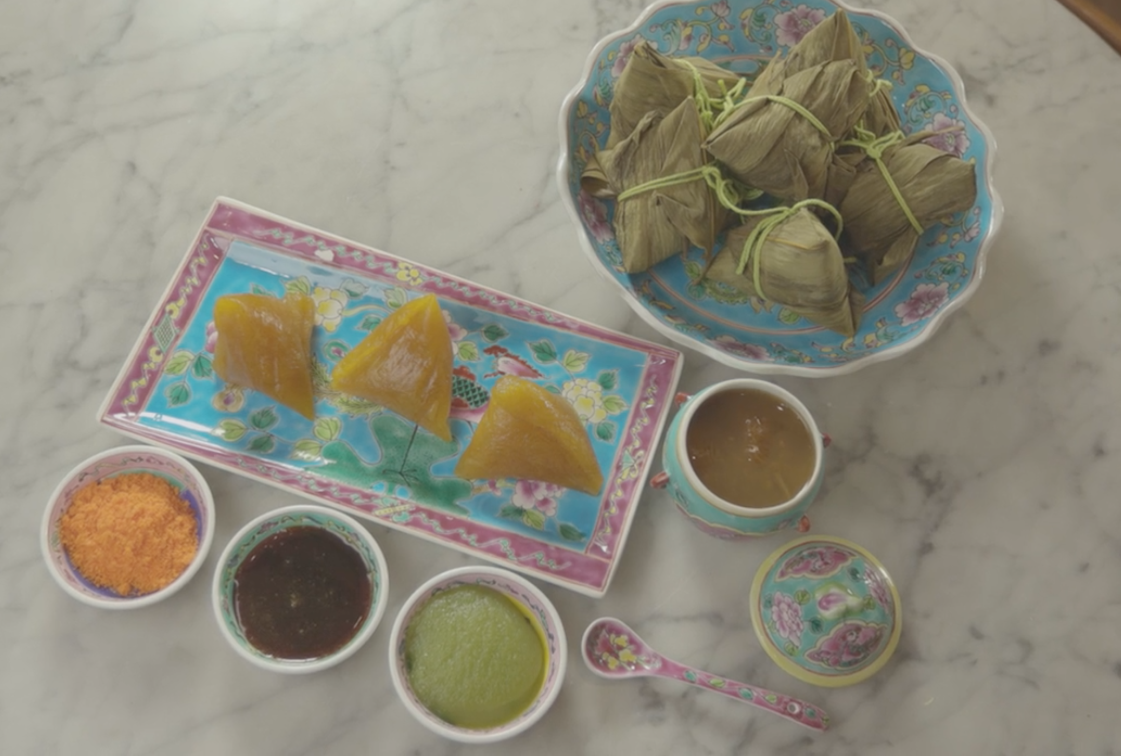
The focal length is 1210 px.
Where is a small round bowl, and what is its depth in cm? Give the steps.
Pixel: (514, 594)
Opposite edges: (405, 703), (551, 602)
Apparent size = √((551 - 405)² + (703 - 602)²) = 178 px
Physical size ≈ 8.6 cm
Distance = focal length × physical size / apparent size = 1210 × 8.6 / 178 = 58.5 cm
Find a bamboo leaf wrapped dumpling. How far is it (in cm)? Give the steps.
Pixel: (663, 204)
Opposite edges: (654, 264), (660, 114)
Apparent size = √((660 - 654)² + (264 - 114)²) = 150 px
Physical size ≈ 7.5 cm
Distance = focal length × physical size / apparent size = 1210 × 7.5 / 150 = 60.5 cm
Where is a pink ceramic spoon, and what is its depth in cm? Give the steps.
Pixel: (646, 662)
Opposite edges: (583, 640), (827, 722)
Apparent size = √((827 - 583)² + (722 - 640)²) = 257 px
Physical size ≈ 12.9 cm
Distance = focal length × physical size / apparent size = 1210 × 12.9 / 257 = 60.7 cm
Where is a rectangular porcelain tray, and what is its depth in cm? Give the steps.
Pixel: (375, 436)
Opposite edges: (151, 324), (645, 476)
Apparent size = √((645 - 151)² + (476 - 324)²) = 517 px
Physical size ≈ 27.1 cm
Distance = focal length × physical size / apparent size = 1210 × 27.1 / 517 = 63.4 cm
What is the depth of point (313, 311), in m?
0.650
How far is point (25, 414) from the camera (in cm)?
64.4
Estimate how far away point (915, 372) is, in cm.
64.9
